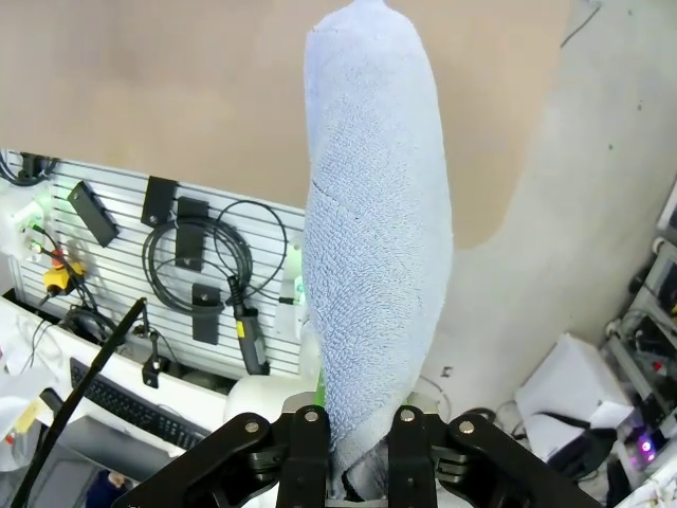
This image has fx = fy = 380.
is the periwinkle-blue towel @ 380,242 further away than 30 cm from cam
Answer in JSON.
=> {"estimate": false}
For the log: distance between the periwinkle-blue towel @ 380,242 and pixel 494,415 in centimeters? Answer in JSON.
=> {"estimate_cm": 221.8}
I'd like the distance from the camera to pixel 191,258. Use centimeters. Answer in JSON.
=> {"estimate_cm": 73.4}
